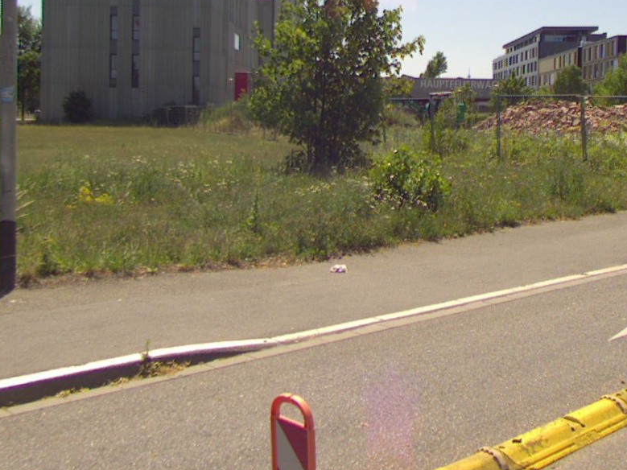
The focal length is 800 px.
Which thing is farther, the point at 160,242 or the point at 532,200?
the point at 532,200

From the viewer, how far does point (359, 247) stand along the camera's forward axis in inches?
359

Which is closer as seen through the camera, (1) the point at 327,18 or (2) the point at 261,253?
(2) the point at 261,253

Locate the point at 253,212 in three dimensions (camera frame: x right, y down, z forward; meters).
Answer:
(-0.70, -0.26, 9.41)

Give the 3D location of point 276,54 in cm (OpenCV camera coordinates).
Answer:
(-86, -400, 1817)

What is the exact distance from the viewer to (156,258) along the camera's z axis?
25.4 ft

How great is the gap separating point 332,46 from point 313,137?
7.32 ft

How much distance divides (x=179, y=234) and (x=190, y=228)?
979 mm

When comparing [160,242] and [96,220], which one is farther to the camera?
[96,220]

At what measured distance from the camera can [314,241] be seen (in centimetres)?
888

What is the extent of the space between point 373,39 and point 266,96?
274 centimetres

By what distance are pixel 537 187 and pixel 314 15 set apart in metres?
7.76

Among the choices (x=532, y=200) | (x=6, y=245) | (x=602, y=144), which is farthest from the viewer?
(x=602, y=144)

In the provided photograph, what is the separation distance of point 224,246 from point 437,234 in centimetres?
291

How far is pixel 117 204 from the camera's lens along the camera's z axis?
10899 millimetres

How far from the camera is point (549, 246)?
9.45 metres

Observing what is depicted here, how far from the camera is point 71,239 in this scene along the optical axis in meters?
8.17

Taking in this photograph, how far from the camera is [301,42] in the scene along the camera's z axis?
1764cm

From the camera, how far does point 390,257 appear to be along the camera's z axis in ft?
28.6

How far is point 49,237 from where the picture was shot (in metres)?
8.07

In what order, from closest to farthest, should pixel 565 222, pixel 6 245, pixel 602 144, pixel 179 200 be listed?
pixel 6 245 < pixel 179 200 < pixel 565 222 < pixel 602 144

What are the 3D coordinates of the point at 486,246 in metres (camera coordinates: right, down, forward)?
(2.05, 0.12, 9.49)

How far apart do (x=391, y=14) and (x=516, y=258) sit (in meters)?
10.5
